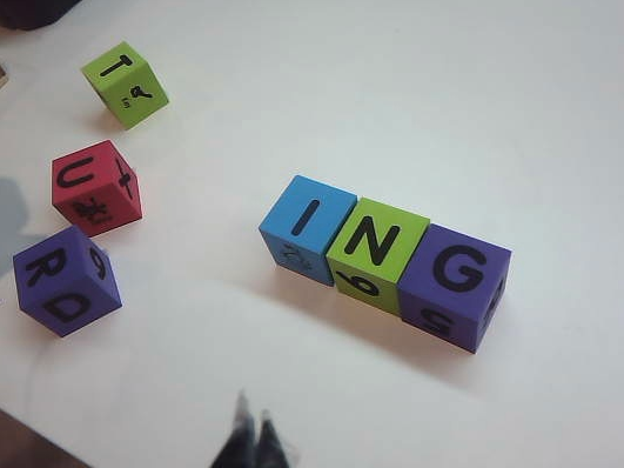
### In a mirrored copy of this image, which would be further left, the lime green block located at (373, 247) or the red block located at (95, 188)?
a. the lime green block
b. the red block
a

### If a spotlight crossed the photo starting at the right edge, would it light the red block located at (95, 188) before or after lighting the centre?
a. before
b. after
b

